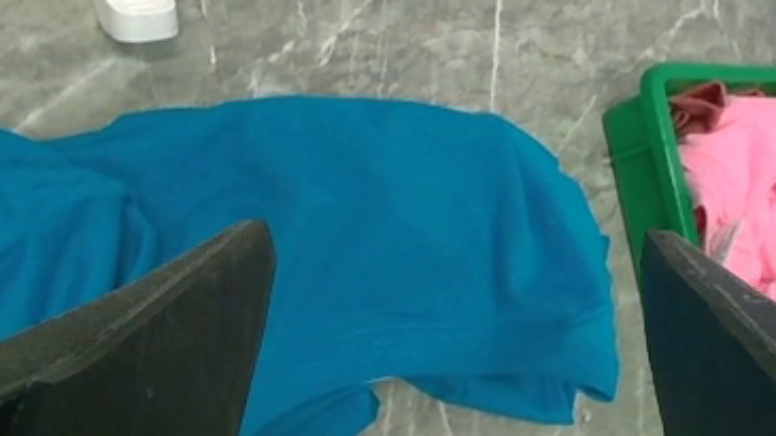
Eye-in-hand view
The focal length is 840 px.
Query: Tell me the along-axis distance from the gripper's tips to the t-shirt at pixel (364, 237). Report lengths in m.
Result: ~0.115 m.
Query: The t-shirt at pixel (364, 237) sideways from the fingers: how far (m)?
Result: 0.048 m left.
